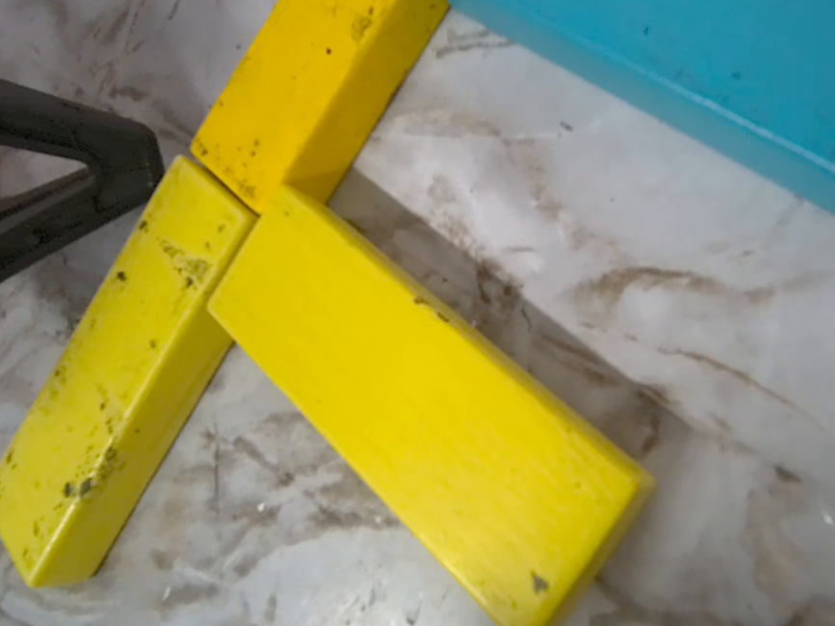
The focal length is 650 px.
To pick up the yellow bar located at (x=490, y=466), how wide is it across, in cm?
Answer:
about 3.0 centimetres
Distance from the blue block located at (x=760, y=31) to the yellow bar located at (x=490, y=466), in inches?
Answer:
about 2.9 inches
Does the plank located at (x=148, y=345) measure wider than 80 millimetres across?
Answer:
no
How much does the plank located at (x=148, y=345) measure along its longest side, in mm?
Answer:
about 89 millimetres
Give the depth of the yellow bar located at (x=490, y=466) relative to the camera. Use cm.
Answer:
about 10.1 centimetres
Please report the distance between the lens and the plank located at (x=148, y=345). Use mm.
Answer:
about 137 millimetres
